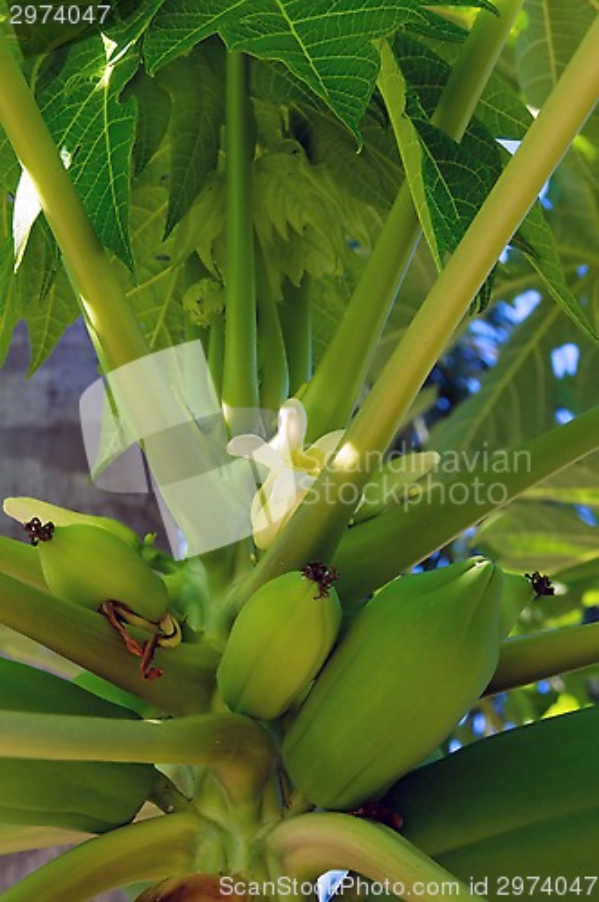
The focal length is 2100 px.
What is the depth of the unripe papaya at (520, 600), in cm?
98.2
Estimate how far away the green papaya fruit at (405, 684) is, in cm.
91.2
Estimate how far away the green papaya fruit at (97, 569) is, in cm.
94.7
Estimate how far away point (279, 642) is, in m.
0.924
